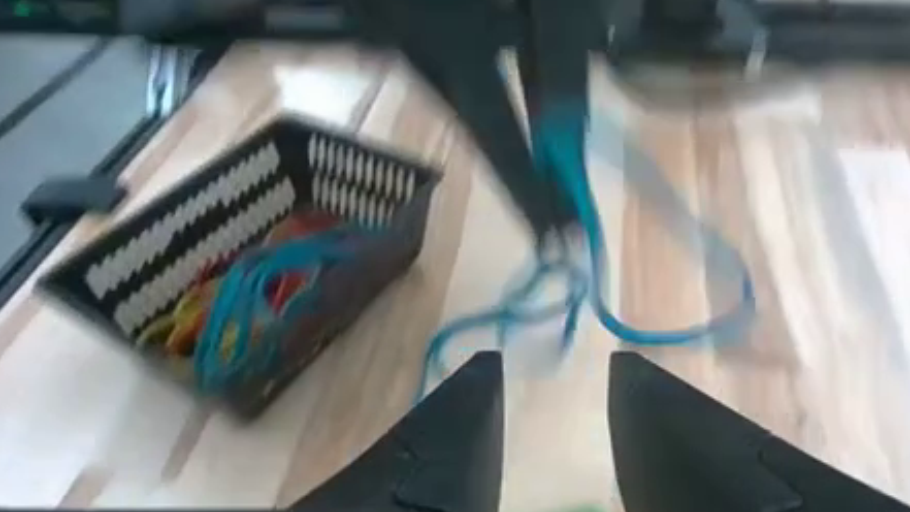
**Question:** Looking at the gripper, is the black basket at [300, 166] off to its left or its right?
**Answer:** Left.

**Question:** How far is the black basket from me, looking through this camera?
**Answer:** 375 millimeters.

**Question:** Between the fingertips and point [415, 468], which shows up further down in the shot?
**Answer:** Point [415, 468].

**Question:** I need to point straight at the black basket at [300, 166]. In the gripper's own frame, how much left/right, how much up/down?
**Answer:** 121 millimeters to the left / 26 millimeters down.

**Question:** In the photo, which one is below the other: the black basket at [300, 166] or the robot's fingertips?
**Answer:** The robot's fingertips.

